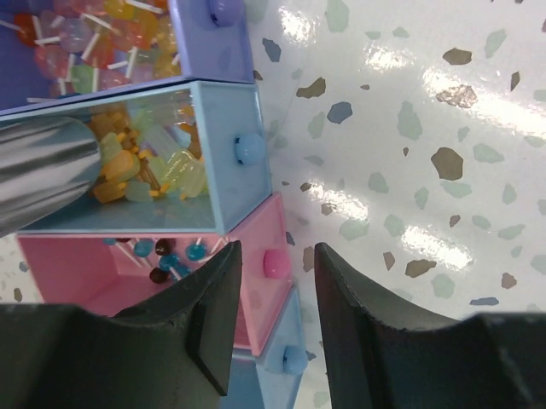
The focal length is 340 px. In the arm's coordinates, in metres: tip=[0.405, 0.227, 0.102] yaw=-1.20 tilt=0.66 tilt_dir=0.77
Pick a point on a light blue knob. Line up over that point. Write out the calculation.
Light blue knob: at (251, 144)
Where the gripper would land: (315, 202)
Error right in the image ≈ -0.029 m
Error up in the image ≈ 0.041 m
Image right, in the arm's axes = (cos(yaw), sin(yaw)) = (cos(-1.20), sin(-1.20)) = (0.362, -0.932)
Image up, in the arm's axes = (-sin(yaw), cos(yaw)) = (0.932, 0.362)
Move = error right × image right + error up × image up = -0.029 × (0.362, -0.932) + 0.041 × (0.932, 0.362) = (0.028, 0.042) m
Target = tip + move = (0.405, 0.227) + (0.028, 0.042) = (0.433, 0.269) m
Distance to move = √(0.028² + 0.042²) = 0.050 m
Lined up to begin with (within 0.02 m)? 0.050 ≥ 0.02, so no
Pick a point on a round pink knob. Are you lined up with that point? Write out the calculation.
Round pink knob: at (275, 259)
Where the gripper would land: (315, 202)
Error right in the image ≈ -0.017 m
Error up in the image ≈ -0.029 m
Image right, in the arm's axes = (cos(yaw), sin(yaw)) = (cos(-1.20), sin(-1.20)) = (0.362, -0.932)
Image up, in the arm's axes = (-sin(yaw), cos(yaw)) = (0.932, 0.362)
Move = error right × image right + error up × image up = -0.017 × (0.362, -0.932) + (-0.029) × (0.932, 0.362) = (-0.033, 0.005) m
Target = tip + move = (0.405, 0.227) + (-0.033, 0.005) = (0.372, 0.232) m
Distance to move = √((-0.033)² + 0.005²) = 0.033 m
Lined up (within 0.02 m)? 0.033 ≥ 0.02, so no
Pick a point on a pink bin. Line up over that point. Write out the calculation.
Pink bin: at (78, 270)
Where the gripper would land: (315, 202)
Error right in the image ≈ -0.179 m
Error up in the image ≈ -0.059 m
Image right, in the arm's axes = (cos(yaw), sin(yaw)) = (cos(-1.20), sin(-1.20)) = (0.362, -0.932)
Image up, in the arm's axes = (-sin(yaw), cos(yaw)) = (0.932, 0.362)
Move = error right × image right + error up × image up = -0.179 × (0.362, -0.932) + (-0.059) × (0.932, 0.362) = (-0.120, 0.145) m
Target = tip + move = (0.405, 0.227) + (-0.120, 0.145) = (0.285, 0.372) m
Distance to move = √((-0.120)² + 0.145²) = 0.188 m
Lined up to begin with (within 0.02 m)? 0.188 ≥ 0.02, so no
